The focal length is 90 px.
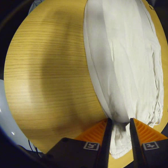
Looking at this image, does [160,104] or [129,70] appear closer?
[129,70]

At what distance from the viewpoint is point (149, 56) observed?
20.8 cm

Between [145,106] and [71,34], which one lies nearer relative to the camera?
[71,34]

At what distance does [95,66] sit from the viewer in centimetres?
12.7

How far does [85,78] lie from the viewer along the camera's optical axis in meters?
0.127

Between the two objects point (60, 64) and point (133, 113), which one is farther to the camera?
point (133, 113)

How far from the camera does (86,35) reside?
4.71 inches

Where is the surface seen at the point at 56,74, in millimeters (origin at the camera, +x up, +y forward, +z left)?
(13, 110, 36)

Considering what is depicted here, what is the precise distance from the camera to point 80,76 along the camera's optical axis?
124mm

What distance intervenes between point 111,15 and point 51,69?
16.1 cm

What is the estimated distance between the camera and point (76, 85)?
0.400 feet

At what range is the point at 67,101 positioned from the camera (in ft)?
0.383

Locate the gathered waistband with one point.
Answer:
[120, 142]

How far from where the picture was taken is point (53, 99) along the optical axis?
4.31 inches

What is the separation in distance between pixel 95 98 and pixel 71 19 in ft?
0.475

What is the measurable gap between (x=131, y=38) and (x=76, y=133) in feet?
0.791

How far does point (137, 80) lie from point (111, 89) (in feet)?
0.278

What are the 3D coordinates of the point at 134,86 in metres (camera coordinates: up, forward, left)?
(-0.007, 0.167, -0.104)
